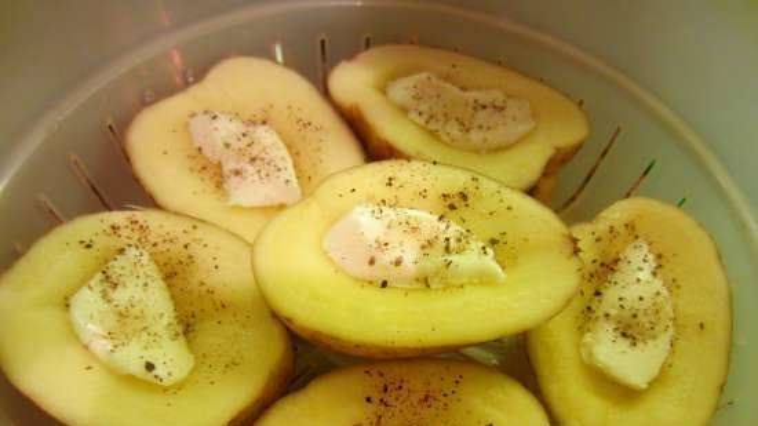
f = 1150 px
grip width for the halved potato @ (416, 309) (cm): 5.1
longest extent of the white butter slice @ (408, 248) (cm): 4.7
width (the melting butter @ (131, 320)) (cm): 2.7
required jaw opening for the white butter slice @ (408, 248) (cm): 2.1
